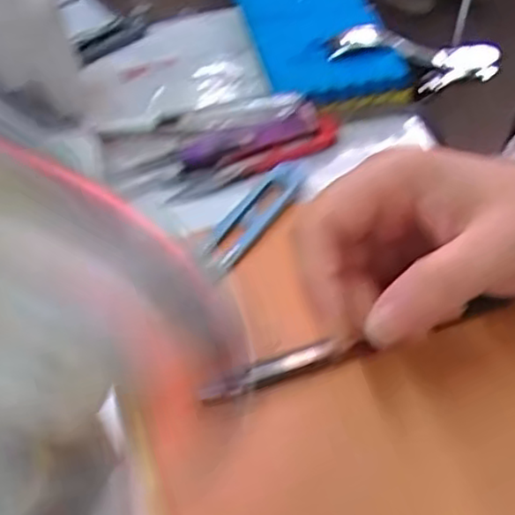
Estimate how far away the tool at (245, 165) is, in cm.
38.2
